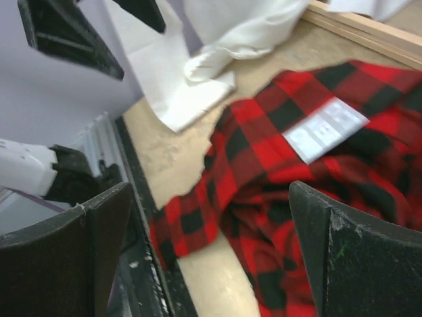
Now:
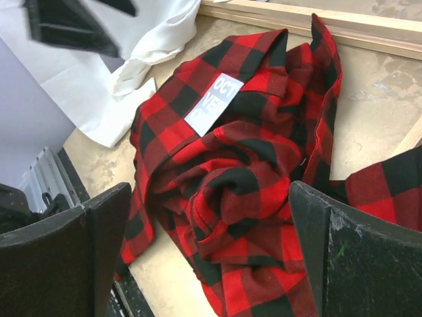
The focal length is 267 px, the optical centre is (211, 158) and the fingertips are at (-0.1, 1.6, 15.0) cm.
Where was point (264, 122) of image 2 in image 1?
[376, 165]
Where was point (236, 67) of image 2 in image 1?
[359, 98]
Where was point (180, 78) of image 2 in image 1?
[283, 88]
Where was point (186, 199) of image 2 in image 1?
[271, 220]
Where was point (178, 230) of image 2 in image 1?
[243, 242]
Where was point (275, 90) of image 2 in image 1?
[405, 137]
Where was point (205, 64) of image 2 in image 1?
[317, 83]
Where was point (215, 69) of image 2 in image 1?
[328, 91]
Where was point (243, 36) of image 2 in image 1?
[372, 64]
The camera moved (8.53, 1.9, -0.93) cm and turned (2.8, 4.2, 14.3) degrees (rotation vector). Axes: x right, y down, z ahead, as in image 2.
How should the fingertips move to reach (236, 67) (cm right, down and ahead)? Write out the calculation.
Match in image 1: (359, 98)
Lens distortion: small
Corrected for the turn = (359, 98) rotated by (-2.8, -4.2, -14.3) degrees = (316, 83)
Shift in x = 316 - 236 = 80 px
Pixels from centre = 316 - 211 = 105 px
Depth = (focal length * move right - pixels from centre * move ahead) / shift = (267 * 8.53 - 105 * (-0.93)) / 80 = (2277.51 - (-97.65)) / 80 = 2375.16 / 80 = 29.7 cm
Right of the camera = (x - centre x) * depth / focal length = (236 - 211) * 29.7 / 267 = 2.8 cm
Down from the camera = (y - centre y) * depth / focal length = (67 - 158) * 29.7 / 267 = -10.1 cm
From the fingertips = (right, down, depth) - fingertips = (2.8, -10.1, 29.7) - (-0.1, 1.6, 15.0) = (2.9, -11.7, 14.7) cm
Would the fingertips close on that exact spot? no
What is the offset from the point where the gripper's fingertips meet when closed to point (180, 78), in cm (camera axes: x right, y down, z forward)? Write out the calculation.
Match in image 1: (283, 88)
Lens distortion: small
Corrected for the turn = (283, 88) rotated by (-2.8, -4.2, -14.3) degrees = (245, 90)
Shift in x = 245 - 180 = 65 px
Pixels from centre = 245 - 211 = 34 px
Depth = (focal length * move right - pixels from centre * move ahead) / shift = (267 * 8.53 - 34 * (-0.93)) / 65 = (2277.51 - (-31.62)) / 65 = 2309.13 / 65 = 35.5 cm
Right of the camera = (x - centre x) * depth / focal length = (180 - 211) * 35.5 / 267 = -4.1 cm
Down from the camera = (y - centre y) * depth / focal length = (78 - 158) * 35.5 / 267 = -10.6 cm
From the fingertips = (right, down, depth) - fingertips = (-4.1, -10.6, 35.5) - (-0.1, 1.6, 15.0) = (-4.0, -12.2, 20.5) cm
Would the fingertips close on that exact spot? no
